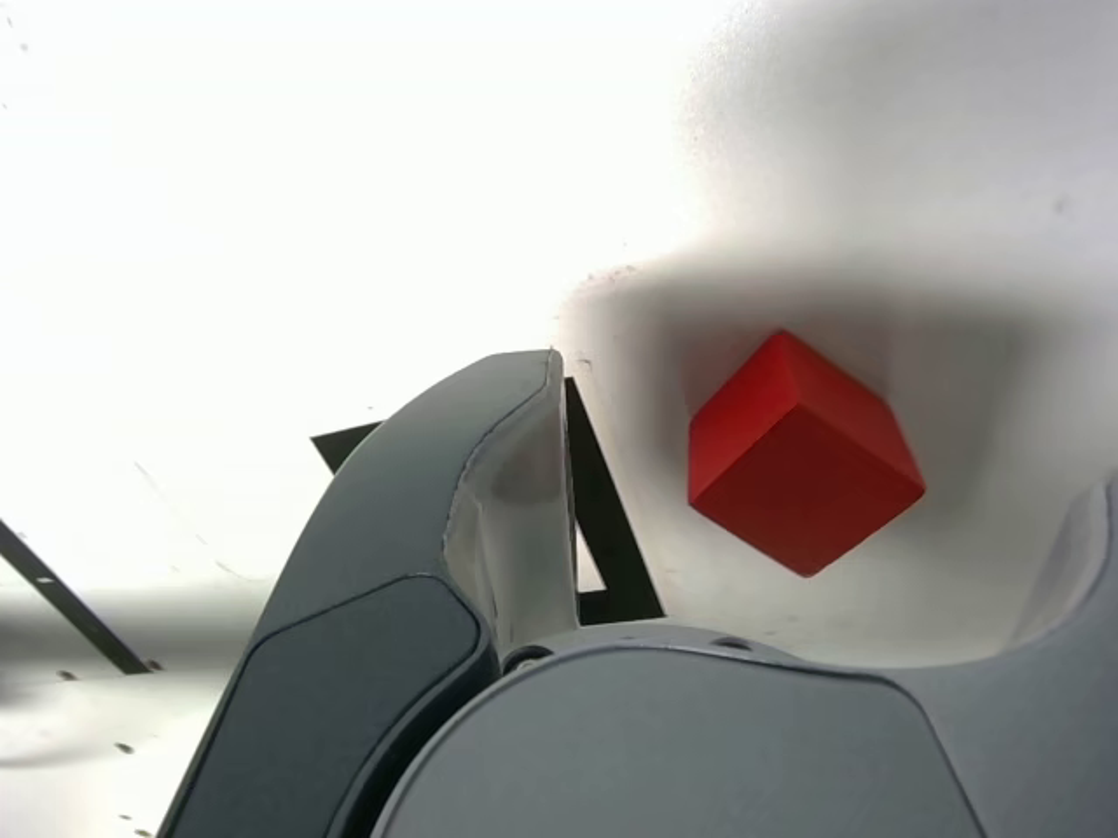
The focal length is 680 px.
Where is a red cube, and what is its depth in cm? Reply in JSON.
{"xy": [804, 451], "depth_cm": 15.8}
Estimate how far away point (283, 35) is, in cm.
16.5
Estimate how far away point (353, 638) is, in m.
0.07
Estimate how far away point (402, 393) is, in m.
0.22
